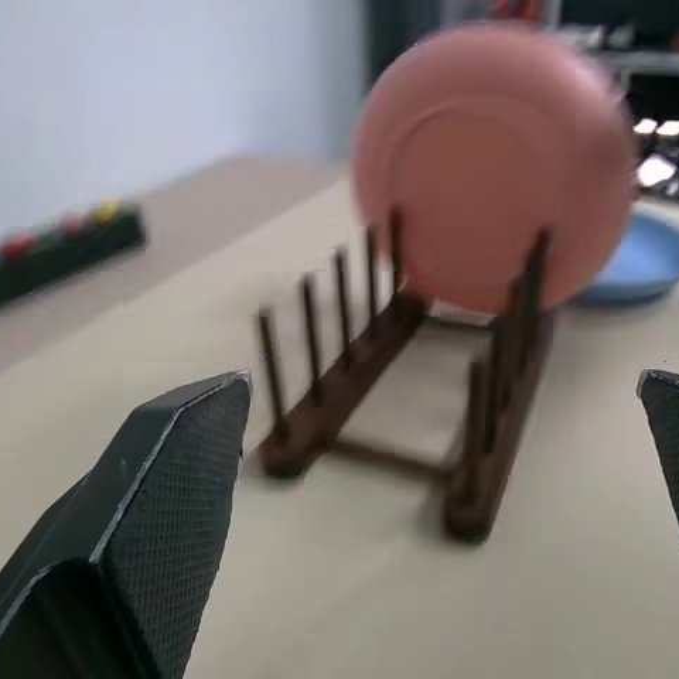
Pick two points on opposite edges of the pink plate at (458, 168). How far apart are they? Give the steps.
Actual span ~ 16.6 cm
Edge pixels: (352, 168), (633, 168)
Span in the image = 633 - 352 = 281 px
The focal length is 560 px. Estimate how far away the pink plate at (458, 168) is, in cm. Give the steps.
Depth = focal length * actual span / span in the image = 560 * 16.6 / 281 = 33.1 cm
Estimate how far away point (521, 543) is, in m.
0.246
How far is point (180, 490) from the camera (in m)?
0.072
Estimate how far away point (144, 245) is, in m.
0.570
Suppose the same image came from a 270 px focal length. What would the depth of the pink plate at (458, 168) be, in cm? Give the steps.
Depth = focal length * actual span / span in the image = 270 * 16.6 / 281 = 16.0 cm
